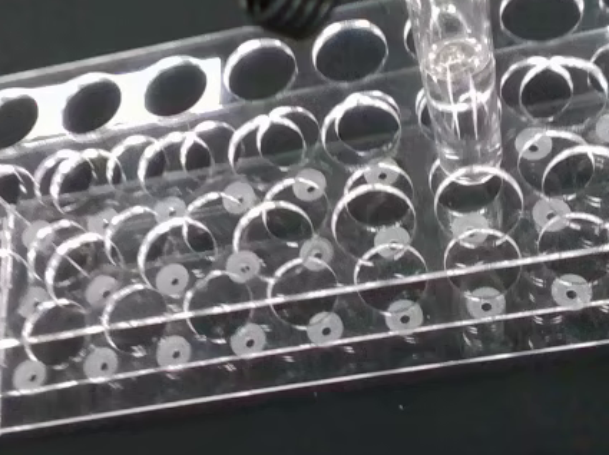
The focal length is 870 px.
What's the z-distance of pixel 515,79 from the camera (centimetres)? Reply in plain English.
It's 23.2 cm away.

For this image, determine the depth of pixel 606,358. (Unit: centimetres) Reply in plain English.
About 25.2 cm.

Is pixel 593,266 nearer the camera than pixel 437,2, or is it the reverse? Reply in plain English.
Pixel 437,2 is nearer the lens.

